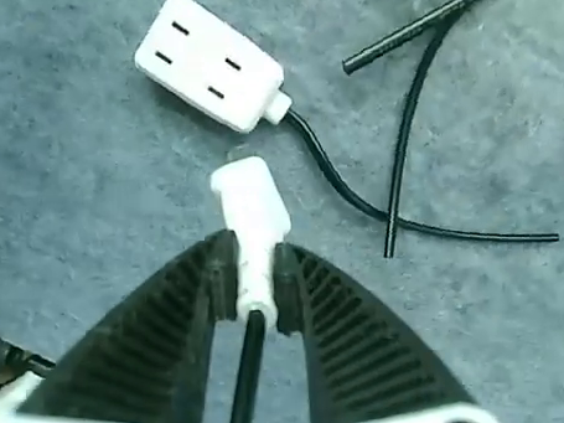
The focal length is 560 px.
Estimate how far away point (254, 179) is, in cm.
14.5
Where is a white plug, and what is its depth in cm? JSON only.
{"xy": [191, 52], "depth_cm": 19.9}
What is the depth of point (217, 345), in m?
0.250
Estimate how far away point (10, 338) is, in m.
0.249
